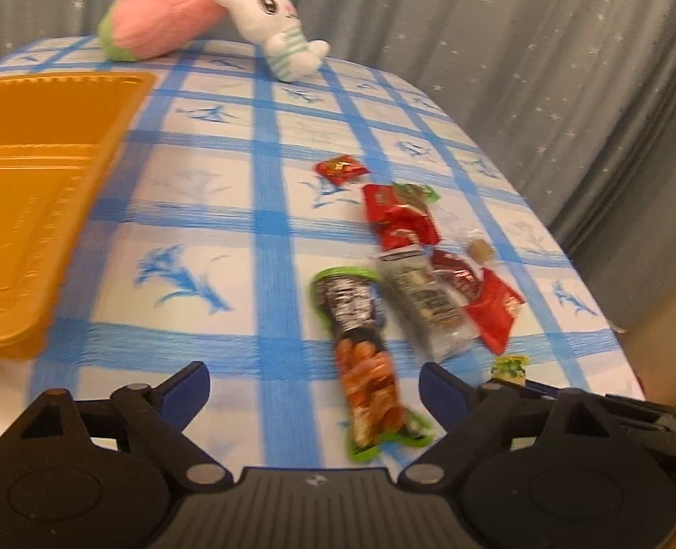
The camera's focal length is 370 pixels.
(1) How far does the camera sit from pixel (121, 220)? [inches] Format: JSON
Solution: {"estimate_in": 8.9}
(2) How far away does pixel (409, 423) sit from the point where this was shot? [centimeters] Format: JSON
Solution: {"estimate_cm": 18.2}
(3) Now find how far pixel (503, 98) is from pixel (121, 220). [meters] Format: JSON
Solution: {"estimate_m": 1.049}
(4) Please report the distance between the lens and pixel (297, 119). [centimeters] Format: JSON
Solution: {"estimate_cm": 40.2}
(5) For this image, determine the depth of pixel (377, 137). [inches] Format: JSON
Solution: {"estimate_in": 17.0}
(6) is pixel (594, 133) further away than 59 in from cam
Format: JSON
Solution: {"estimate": false}
